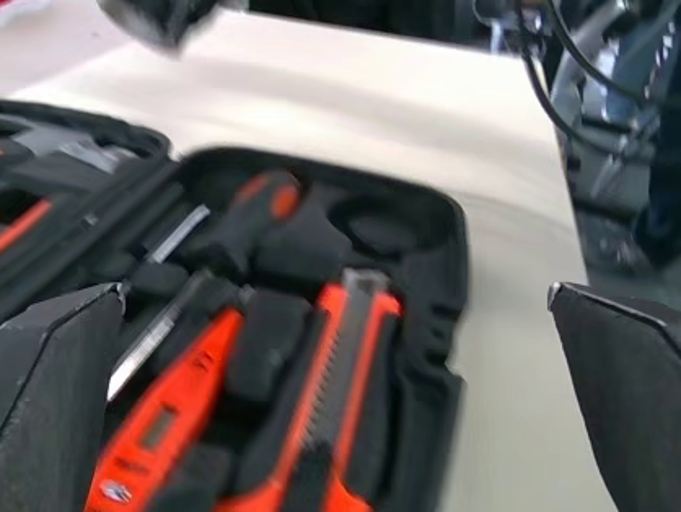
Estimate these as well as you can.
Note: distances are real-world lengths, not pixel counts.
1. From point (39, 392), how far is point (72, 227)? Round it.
around 19 centimeters
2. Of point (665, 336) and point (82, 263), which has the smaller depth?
point (665, 336)
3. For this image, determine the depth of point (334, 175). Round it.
around 32 centimeters
